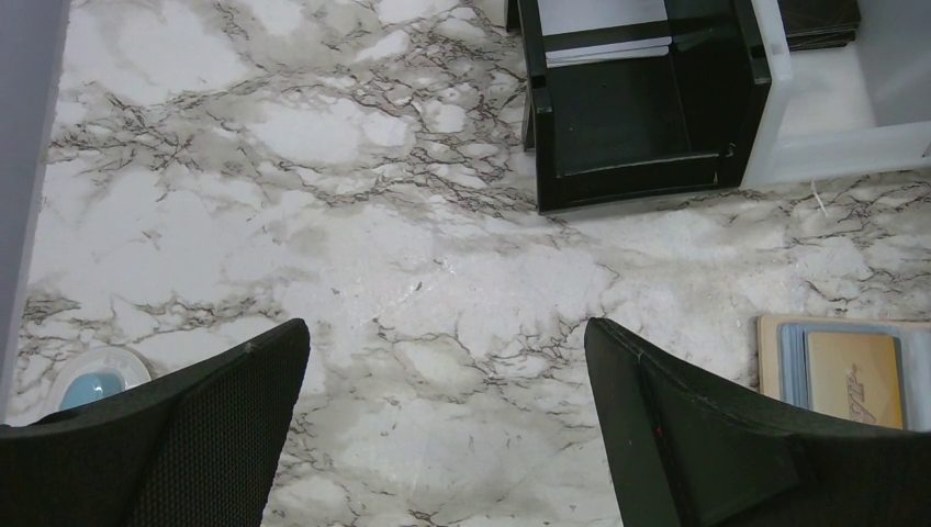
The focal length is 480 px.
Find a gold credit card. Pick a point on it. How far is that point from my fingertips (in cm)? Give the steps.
Where the fingertips would meet: pixel (446, 328), depth ≈ 14.9 cm
Gold credit card: pixel (851, 357), depth ≈ 27.5 cm
Ahead = object depth − fingertip depth = 27.5 − 14.9 = 12.6 cm
Right of the fingertips ≈ 23.0 cm
Down from the fingertips ≈ 3.3 cm
Straight-line distance = √(ahead² + right² + down²) = √(12.6² + 23.0² + 3.3²) = 26.4 cm
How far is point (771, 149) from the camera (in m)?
0.261
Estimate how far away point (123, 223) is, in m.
0.329
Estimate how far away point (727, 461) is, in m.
0.070
